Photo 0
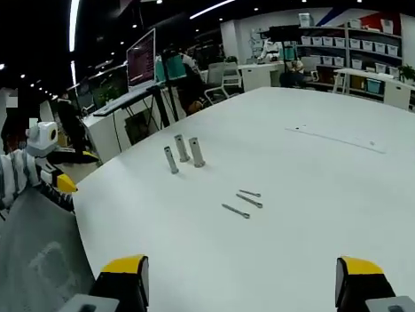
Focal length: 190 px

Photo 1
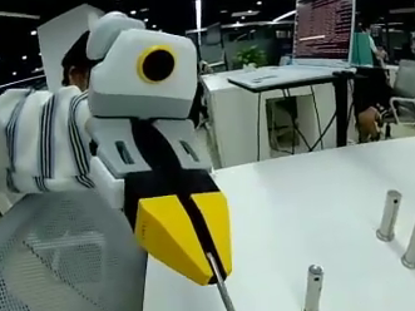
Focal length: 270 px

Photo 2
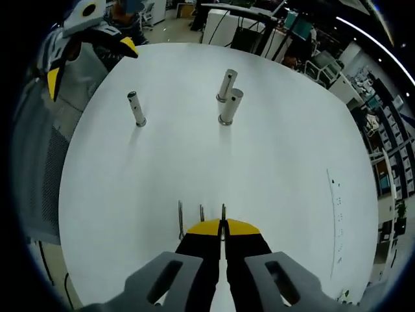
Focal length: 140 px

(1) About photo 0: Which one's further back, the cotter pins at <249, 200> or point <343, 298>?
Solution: the cotter pins at <249, 200>
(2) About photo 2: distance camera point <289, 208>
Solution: 195 mm
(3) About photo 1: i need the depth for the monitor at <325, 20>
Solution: 605 mm
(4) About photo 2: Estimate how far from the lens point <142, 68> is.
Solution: 256 mm
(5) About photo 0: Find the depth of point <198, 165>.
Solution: 424 mm
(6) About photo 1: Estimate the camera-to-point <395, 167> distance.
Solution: 438 mm
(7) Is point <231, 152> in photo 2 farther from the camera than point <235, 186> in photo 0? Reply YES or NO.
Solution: NO
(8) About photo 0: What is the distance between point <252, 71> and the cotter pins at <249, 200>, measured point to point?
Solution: 3482 mm
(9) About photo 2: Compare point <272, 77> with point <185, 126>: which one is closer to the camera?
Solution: point <185, 126>
